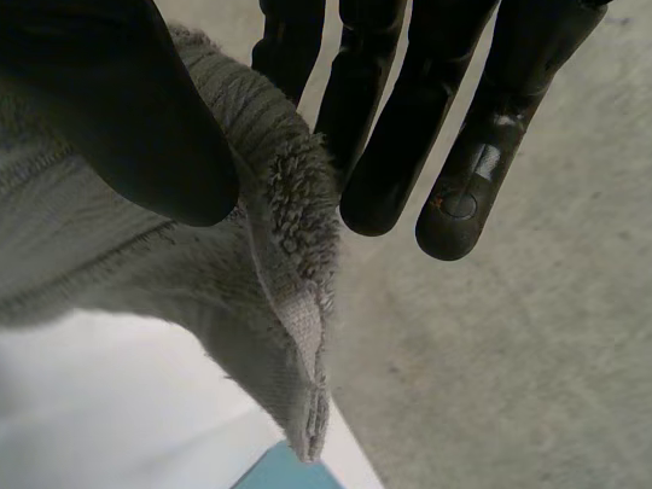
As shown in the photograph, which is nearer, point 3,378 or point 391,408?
point 3,378

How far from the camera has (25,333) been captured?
35.8 centimetres

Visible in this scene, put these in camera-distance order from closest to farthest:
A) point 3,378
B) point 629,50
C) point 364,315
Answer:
point 3,378
point 629,50
point 364,315

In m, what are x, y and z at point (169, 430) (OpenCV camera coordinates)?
(-0.143, 0.170, 0.425)

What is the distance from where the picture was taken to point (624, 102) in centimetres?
57.1

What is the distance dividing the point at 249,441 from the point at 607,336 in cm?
44.6

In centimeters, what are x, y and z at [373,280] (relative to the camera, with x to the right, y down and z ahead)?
(6.8, 5.2, 68.8)

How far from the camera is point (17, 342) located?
0.350 metres

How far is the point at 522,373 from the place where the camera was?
2.065 ft

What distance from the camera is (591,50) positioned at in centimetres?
57.9

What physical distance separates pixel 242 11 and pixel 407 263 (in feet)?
1.518

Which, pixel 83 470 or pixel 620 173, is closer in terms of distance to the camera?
pixel 83 470

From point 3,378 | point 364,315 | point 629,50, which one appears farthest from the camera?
point 364,315

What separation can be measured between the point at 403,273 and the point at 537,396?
0.761 ft

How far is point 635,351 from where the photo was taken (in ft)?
1.918

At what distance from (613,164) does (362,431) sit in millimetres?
488

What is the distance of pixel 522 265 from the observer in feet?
2.036

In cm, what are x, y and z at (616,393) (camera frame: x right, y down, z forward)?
(35.4, 18.1, 59.4)

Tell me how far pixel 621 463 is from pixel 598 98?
44.5 cm

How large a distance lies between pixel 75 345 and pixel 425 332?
0.448 m

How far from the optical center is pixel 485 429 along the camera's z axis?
64.9cm

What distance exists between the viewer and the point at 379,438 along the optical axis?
2.298 feet

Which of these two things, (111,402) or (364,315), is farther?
(364,315)
